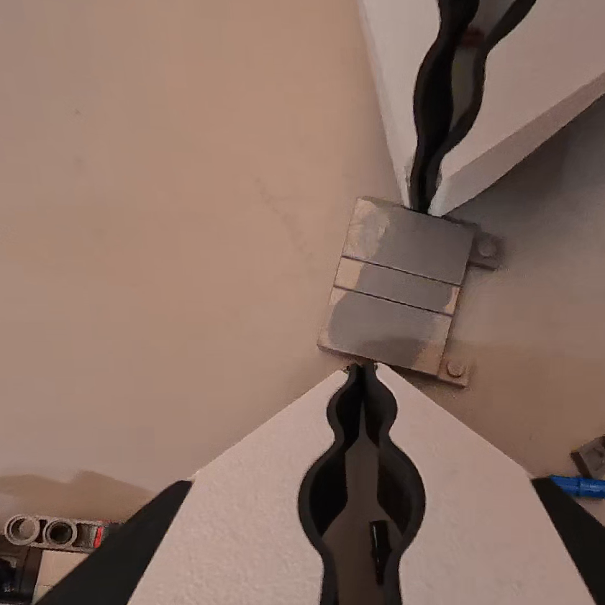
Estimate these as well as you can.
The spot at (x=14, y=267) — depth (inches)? 6.8 in
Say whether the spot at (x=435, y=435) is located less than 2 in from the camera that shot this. no
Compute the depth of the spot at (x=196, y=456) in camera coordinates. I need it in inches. 6.0 in
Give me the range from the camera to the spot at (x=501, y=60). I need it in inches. 4.5 in
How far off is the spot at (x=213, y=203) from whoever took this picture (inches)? 6.7 in
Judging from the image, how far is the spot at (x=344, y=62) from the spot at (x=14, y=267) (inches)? 4.1 in
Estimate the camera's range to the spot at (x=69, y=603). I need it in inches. 2.8 in
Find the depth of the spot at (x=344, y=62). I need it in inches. 6.9 in
